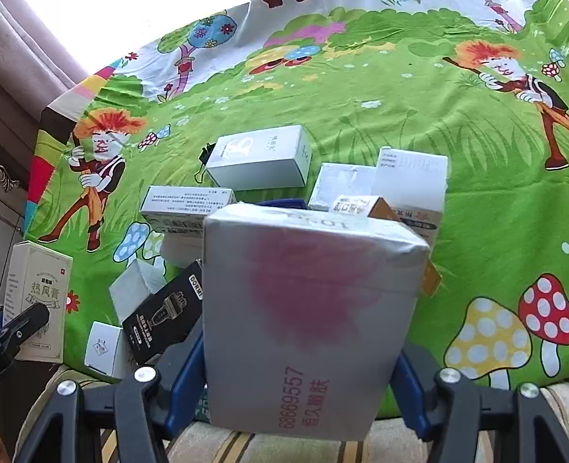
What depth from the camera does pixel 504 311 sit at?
148mm

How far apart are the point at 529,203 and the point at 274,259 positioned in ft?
0.726

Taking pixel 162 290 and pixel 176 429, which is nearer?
pixel 176 429

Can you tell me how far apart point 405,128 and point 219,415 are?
0.877 feet

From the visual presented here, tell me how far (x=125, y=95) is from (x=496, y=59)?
0.609 metres

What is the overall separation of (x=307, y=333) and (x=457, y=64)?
37.9 cm

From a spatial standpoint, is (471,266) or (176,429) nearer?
(176,429)

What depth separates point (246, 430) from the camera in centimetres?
9.8

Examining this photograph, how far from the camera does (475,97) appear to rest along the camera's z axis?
0.801 ft

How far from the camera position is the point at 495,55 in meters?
0.274

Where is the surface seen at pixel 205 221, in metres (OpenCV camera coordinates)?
(-0.023, -0.003, 0.082)

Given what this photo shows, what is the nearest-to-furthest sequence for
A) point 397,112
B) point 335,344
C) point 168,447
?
point 335,344, point 168,447, point 397,112

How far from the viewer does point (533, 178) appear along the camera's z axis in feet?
0.594

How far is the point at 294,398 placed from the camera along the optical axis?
9.1cm

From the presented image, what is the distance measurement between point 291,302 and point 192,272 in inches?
5.04

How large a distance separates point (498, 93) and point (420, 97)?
0.102 metres

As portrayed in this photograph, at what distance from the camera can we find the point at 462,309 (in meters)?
0.162

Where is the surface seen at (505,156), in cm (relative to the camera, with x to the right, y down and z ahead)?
(19.7, -7.0, 20.2)

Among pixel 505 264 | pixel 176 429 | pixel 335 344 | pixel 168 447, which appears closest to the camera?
pixel 176 429

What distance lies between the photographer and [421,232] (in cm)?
14.7

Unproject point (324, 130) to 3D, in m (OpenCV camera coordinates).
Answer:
(0.039, -0.101, 0.278)

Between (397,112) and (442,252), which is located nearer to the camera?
(442,252)

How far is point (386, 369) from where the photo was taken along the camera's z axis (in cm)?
8.6
